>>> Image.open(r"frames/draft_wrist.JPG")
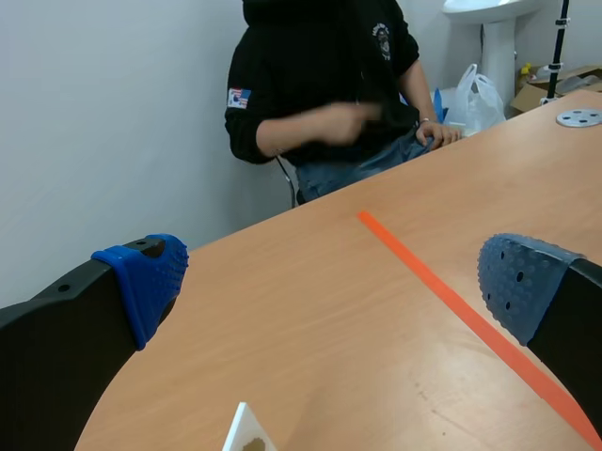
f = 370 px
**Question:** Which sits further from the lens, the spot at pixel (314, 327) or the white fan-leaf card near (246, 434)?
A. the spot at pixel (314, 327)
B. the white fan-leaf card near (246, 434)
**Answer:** A

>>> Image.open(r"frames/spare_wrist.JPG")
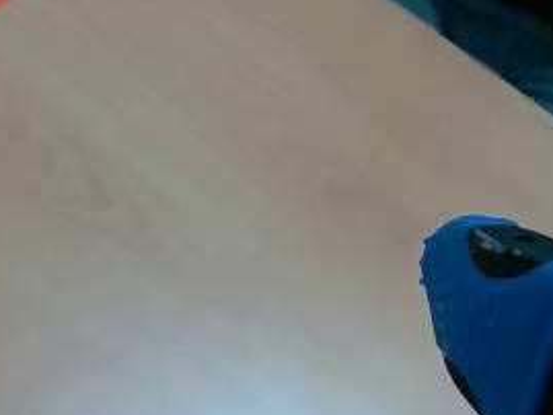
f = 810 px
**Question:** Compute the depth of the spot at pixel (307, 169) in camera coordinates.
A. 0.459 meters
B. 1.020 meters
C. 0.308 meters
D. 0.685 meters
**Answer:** A

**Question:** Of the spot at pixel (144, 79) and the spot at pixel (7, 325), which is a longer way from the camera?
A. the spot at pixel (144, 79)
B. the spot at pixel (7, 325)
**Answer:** A

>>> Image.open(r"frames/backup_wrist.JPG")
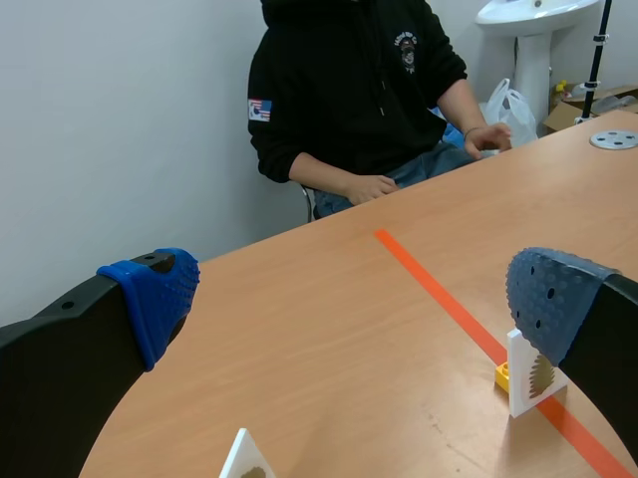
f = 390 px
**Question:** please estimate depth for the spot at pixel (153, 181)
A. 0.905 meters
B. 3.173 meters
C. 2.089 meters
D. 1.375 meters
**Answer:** A

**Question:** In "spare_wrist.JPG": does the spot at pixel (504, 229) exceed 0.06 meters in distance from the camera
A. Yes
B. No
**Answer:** A

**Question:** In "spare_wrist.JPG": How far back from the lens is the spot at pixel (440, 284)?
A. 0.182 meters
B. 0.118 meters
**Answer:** B

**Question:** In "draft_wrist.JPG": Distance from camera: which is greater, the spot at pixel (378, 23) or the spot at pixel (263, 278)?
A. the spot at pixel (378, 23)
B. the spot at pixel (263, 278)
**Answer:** A

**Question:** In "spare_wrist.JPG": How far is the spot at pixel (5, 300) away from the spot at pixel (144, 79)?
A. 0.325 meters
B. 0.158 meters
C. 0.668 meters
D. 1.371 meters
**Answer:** B

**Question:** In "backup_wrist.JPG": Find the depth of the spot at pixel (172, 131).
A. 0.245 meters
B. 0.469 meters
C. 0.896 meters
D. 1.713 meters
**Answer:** C

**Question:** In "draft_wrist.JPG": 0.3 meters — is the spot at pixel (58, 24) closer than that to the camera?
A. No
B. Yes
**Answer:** A

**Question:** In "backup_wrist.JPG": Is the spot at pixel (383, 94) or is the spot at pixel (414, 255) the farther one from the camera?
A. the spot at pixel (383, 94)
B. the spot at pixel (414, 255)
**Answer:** A

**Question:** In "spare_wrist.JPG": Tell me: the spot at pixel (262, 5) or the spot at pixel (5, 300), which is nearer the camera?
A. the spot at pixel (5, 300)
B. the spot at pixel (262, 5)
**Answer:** A

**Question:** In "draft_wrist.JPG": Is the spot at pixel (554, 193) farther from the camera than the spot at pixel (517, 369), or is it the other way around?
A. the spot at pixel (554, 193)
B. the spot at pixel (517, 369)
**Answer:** A

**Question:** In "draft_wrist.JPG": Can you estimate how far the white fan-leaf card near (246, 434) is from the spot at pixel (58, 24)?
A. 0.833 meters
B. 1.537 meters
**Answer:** A

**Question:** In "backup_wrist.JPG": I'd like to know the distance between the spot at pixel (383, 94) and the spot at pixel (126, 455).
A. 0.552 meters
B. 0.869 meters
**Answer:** B

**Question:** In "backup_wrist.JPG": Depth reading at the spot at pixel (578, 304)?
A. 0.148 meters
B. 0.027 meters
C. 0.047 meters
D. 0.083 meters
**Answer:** D

